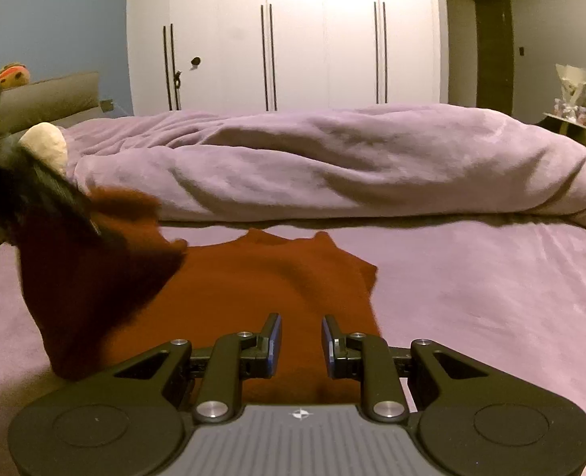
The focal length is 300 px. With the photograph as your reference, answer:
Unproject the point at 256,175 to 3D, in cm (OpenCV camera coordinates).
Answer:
(-5.7, -9.7, 45.8)

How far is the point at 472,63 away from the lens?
2.875 m

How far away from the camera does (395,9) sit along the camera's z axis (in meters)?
1.550

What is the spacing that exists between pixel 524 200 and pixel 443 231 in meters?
0.187

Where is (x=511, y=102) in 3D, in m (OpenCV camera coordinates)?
(2.248, -1.449, 2.257)

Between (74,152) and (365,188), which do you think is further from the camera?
(74,152)

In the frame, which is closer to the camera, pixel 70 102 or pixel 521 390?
pixel 521 390

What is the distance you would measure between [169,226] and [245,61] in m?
1.896

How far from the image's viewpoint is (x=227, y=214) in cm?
46.4

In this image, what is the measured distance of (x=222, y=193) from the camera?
45.6 centimetres

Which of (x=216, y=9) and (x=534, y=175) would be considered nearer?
(x=534, y=175)

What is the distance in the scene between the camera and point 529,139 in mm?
383

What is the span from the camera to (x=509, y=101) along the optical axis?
2307 mm

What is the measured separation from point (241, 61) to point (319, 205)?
77.54 inches

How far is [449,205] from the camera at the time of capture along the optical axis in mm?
408

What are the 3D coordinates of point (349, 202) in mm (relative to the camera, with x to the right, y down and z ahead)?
(82, -51, 425)

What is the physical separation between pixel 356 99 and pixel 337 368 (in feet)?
7.135

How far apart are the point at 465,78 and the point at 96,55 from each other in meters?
4.009

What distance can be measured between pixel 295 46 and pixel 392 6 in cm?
77.2

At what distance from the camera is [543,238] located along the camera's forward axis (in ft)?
1.157

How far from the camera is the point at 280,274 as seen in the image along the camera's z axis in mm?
323

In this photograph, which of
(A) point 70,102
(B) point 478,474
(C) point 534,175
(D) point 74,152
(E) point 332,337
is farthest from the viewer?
(A) point 70,102

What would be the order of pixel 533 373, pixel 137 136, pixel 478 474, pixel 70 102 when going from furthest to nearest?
1. pixel 70 102
2. pixel 137 136
3. pixel 533 373
4. pixel 478 474
